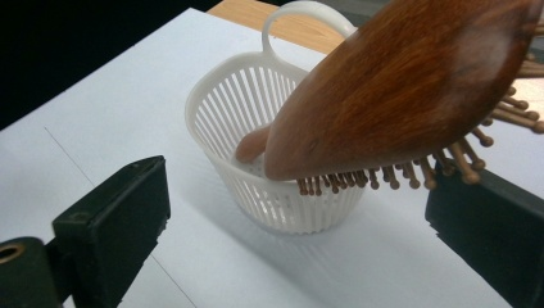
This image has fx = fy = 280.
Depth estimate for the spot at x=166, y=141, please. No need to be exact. 0.32m.
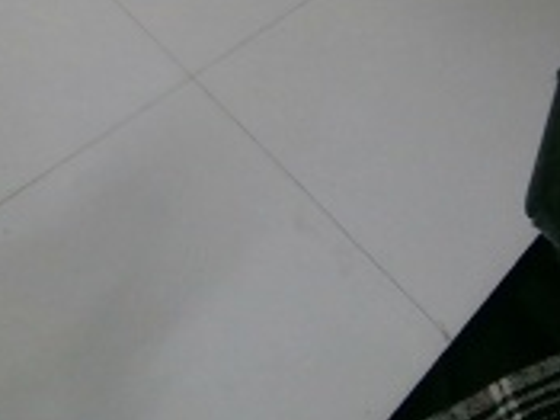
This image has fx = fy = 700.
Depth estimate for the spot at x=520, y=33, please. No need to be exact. 0.28m.
